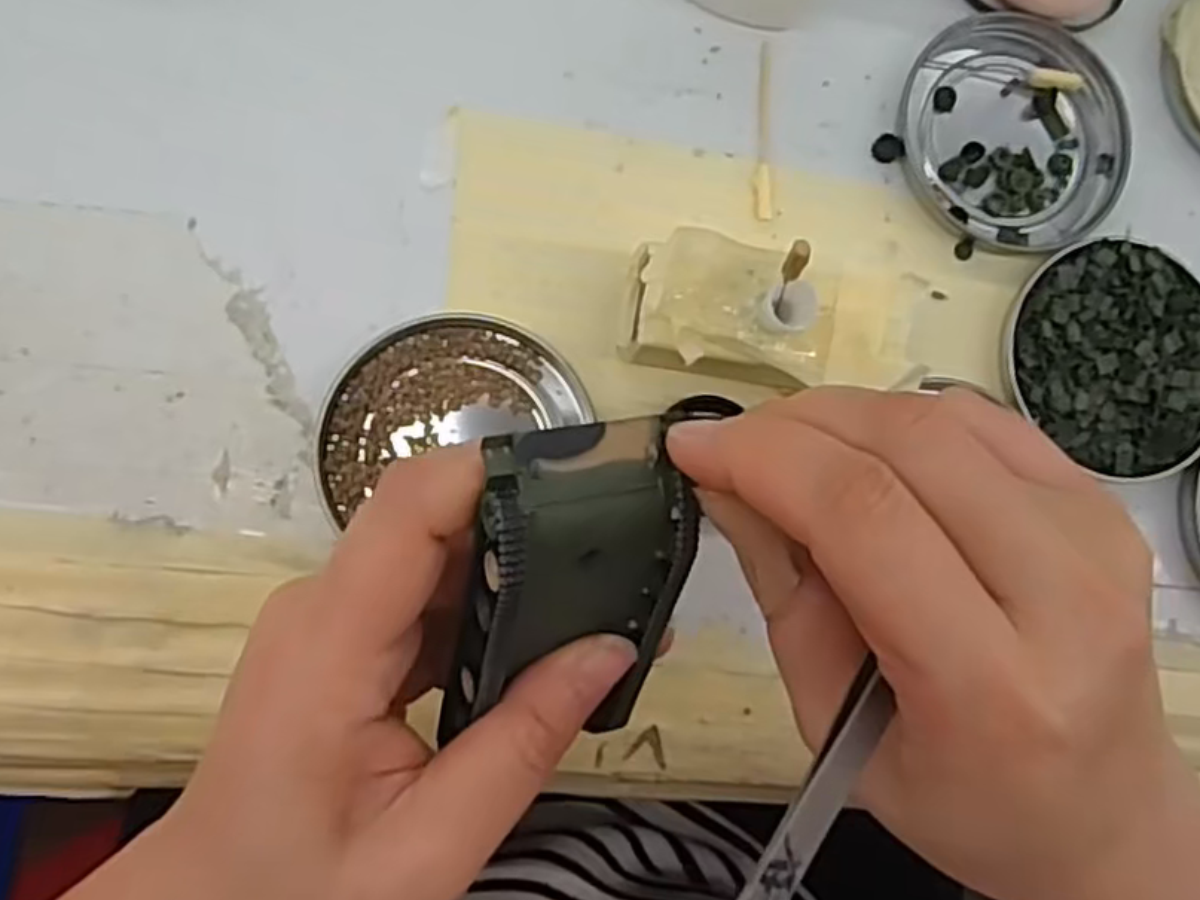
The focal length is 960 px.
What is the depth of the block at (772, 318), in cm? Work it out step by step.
Edge pixels: (631, 293), (911, 330)
Physical size ≈ 8.3 cm
Size in the image = √((911 - 631)² + (330 - 293)²) = 282 px
Depth = focal length × physical size / size in the image = 960 × 8.3 / 282 = 28.3 cm
